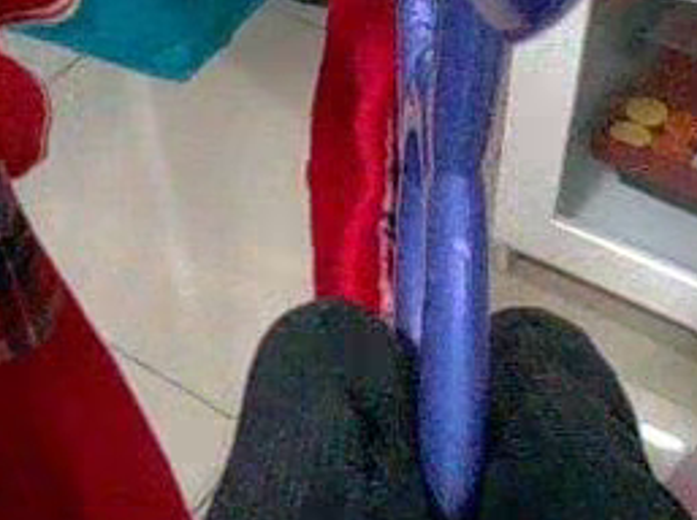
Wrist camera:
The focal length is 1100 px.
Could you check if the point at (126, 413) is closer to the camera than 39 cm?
No.
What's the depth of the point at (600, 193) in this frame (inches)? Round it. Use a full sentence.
The point at (600, 193) lies at roughly 43 in from the camera.
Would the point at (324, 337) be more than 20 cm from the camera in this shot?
No.
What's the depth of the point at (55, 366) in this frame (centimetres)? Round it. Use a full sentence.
From where the picture was taken, the point at (55, 366) is about 48 cm away.
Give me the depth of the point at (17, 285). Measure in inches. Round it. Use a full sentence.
From the viewpoint of this photo, the point at (17, 285) is 17 in away.
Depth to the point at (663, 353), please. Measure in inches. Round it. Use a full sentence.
The camera is separated from the point at (663, 353) by 42 in.
